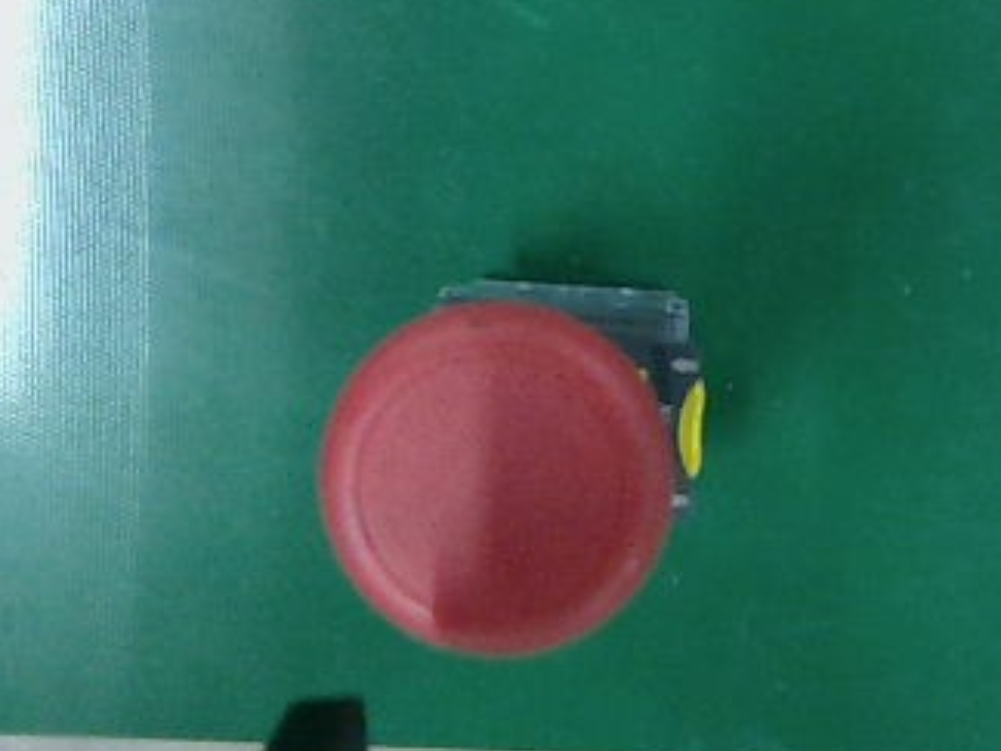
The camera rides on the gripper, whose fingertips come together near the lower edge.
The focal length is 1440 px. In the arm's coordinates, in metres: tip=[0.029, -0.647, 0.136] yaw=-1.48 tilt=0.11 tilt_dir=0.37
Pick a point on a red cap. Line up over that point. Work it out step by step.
Red cap: pixel (492, 471)
Where the gripper would land: (779, 567)
Offset right in the image ≈ -0.032 m
Offset up in the image ≈ 0.029 m
Image right, in the arm's axes = (cos(yaw), sin(yaw)) = (cos(-1.48), sin(-1.48)) = (0.091, -0.996)
Image up, in the arm's axes = (-sin(yaw), cos(yaw)) = (0.996, 0.091)
Move = offset right × image right + offset up × image up = -0.032 × (0.091, -0.996) + 0.029 × (0.996, 0.091) = (0.026, 0.035) m
Goal = tip + move = (0.029, -0.647) + (0.026, 0.035) = (0.055, -0.612) m
Length of the move = √(0.026² + 0.035²) = 0.044 m
Lined up before the move (within 0.02 m)? 0.044 ≥ 0.02, so no
